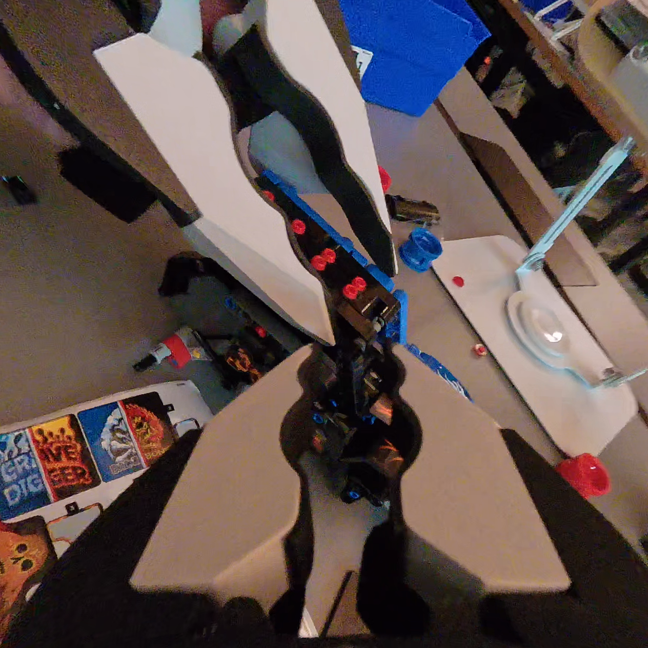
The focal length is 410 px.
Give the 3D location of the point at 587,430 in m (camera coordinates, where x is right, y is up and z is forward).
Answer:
(0.223, -0.092, 0.323)

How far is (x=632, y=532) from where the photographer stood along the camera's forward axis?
279 mm

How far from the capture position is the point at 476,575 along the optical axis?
57 mm

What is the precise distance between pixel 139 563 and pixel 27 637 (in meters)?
0.01

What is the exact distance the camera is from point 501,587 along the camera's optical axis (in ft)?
0.18

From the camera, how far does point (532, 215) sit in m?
0.54

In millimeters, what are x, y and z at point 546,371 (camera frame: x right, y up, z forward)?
(197, -45, 348)

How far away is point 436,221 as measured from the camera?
0.40 meters

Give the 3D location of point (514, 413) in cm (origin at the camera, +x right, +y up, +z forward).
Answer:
(14.8, -7.2, 30.1)

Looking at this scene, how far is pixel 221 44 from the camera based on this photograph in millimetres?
156

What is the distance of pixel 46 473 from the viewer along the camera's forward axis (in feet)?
0.53

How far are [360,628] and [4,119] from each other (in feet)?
1.05

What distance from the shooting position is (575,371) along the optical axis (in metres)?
0.36

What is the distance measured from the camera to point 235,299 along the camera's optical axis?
0.547 ft

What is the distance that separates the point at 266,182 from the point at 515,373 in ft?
0.83
